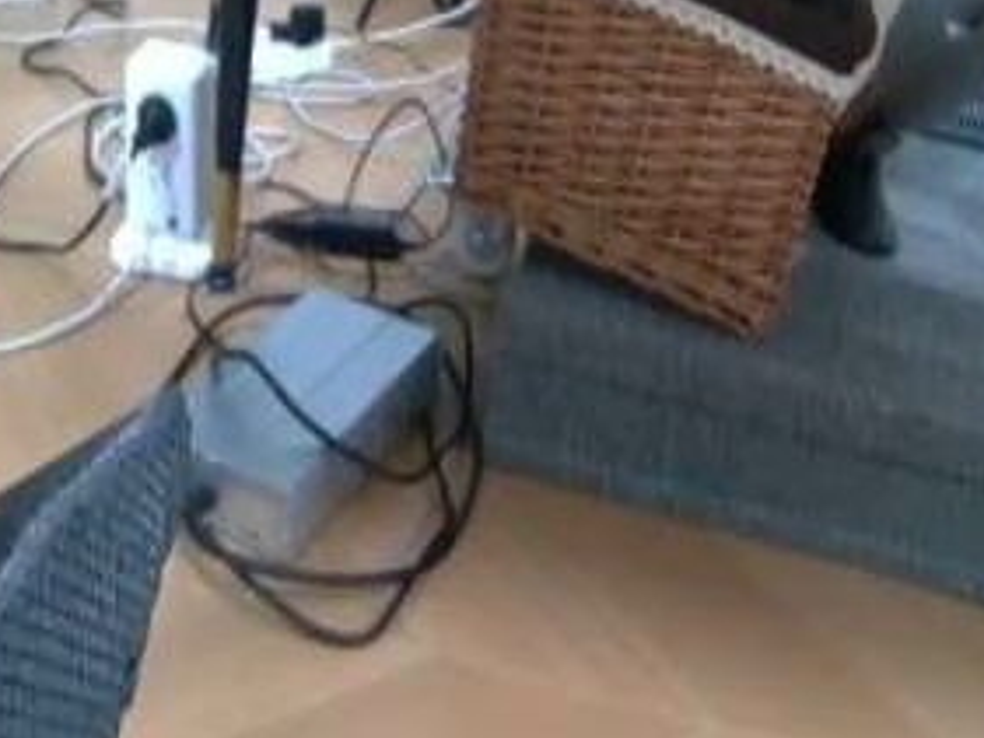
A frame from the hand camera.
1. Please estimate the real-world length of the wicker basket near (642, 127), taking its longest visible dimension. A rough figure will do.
About 287 mm.
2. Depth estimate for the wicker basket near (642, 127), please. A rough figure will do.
About 922 mm.
